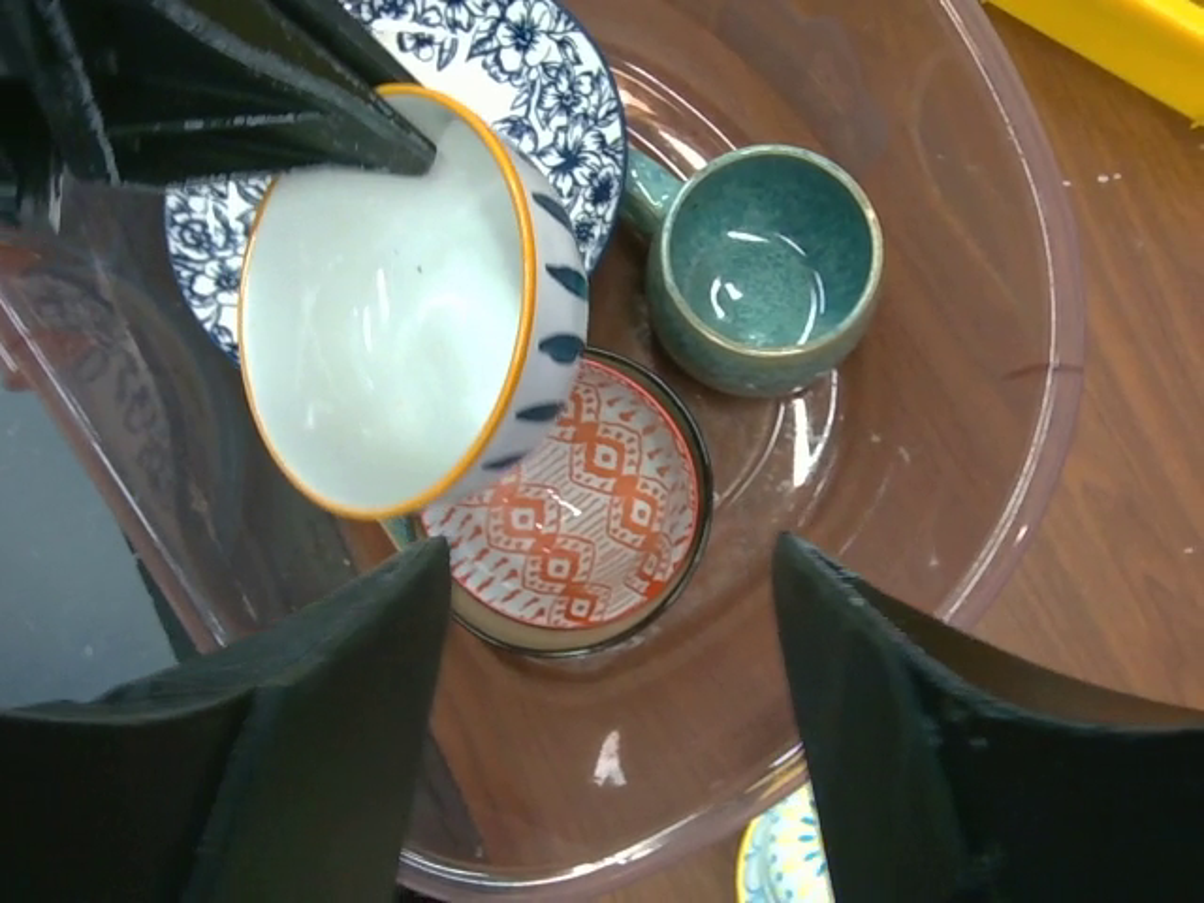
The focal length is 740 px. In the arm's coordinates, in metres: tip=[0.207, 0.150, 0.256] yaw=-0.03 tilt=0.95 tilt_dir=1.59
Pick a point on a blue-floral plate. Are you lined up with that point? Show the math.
Blue-floral plate: pixel (520, 61)
Spot straight below the gripper: (643, 530)
Error right in the image: about -0.057 m
Error up in the image: about 0.217 m
Image right, in the arm's axes = (cos(yaw), sin(yaw)) = (cos(-0.03), sin(-0.03)) = (1.000, -0.030)
Image up, in the arm's axes = (-sin(yaw), cos(yaw)) = (0.030, 1.000)
Move = error right * image right + error up * image up = -0.057 * (1.000, -0.030) + 0.217 * (0.030, 1.000) = (-0.050, 0.219) m
Target = tip + move = (0.207, 0.150) + (-0.050, 0.219) = (0.157, 0.369) m
Length of the move = sqrt((-0.050)^2 + 0.219^2) = 0.225 m
Lined up (within 0.02 m)? 0.225 >= 0.02, so no
